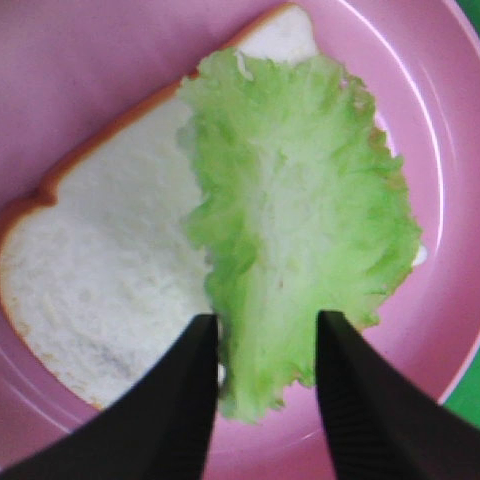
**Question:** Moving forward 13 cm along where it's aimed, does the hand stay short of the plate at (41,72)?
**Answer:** no

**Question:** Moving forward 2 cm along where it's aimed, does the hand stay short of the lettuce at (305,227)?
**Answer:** yes

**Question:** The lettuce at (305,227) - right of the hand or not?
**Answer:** yes

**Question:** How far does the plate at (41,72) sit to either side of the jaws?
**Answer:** left 65 mm

